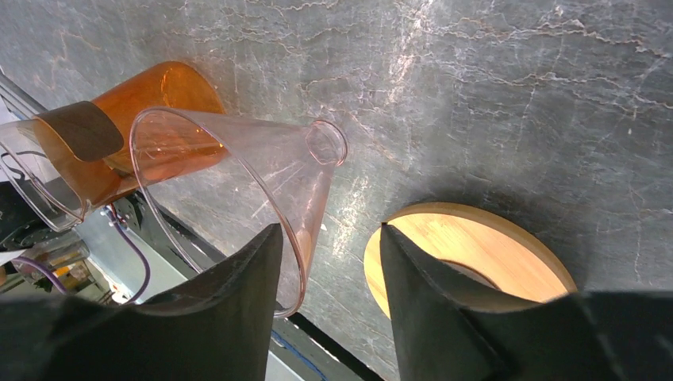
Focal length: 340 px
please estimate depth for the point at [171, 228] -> 474 mm.
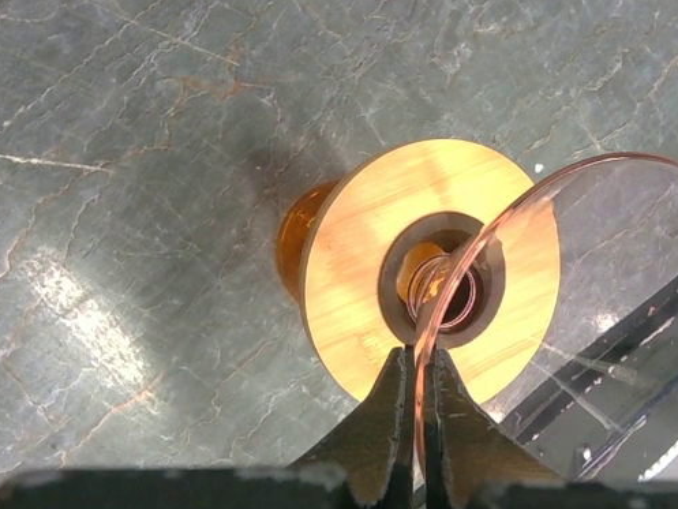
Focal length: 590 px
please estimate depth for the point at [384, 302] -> 237 mm.
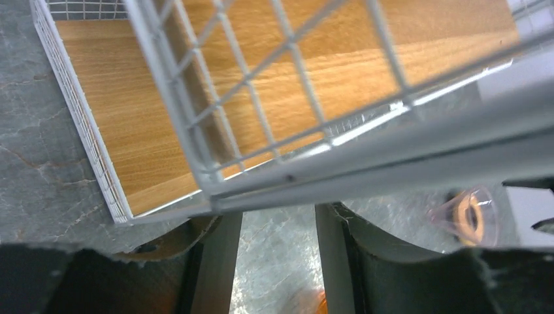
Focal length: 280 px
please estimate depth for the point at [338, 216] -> 100 mm.
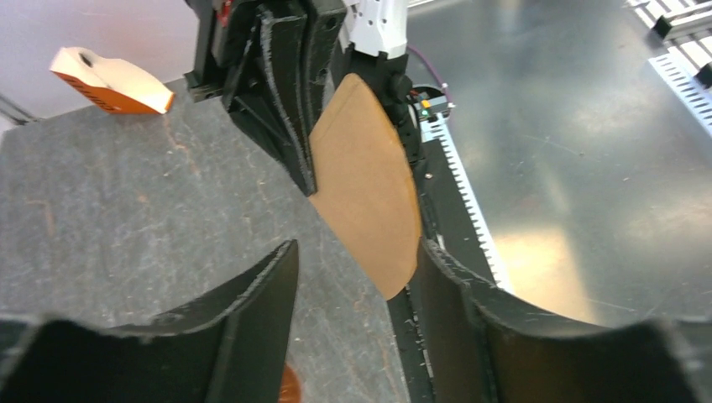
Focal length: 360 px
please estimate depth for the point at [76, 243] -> 605 mm.
